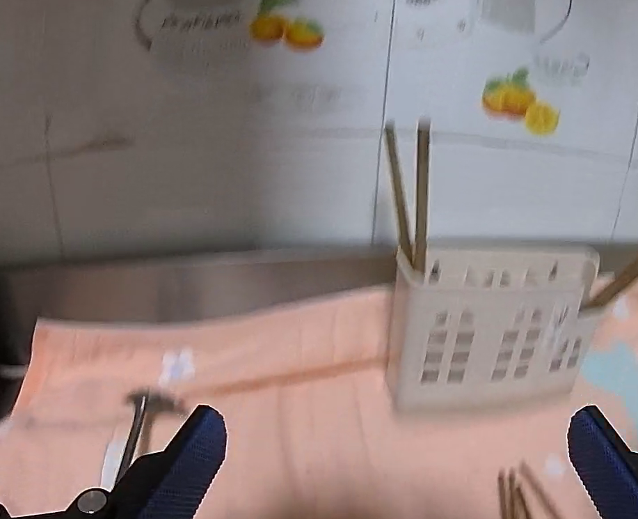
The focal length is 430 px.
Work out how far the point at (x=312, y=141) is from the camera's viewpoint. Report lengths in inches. 15.2 inches
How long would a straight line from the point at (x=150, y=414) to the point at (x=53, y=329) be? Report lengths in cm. 15.4 centimeters
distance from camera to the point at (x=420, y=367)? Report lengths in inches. 12.9 inches
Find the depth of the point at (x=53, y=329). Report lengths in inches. 15.0 inches
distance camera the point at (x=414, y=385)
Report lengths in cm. 33.6 centimeters
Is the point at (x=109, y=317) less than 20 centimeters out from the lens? No
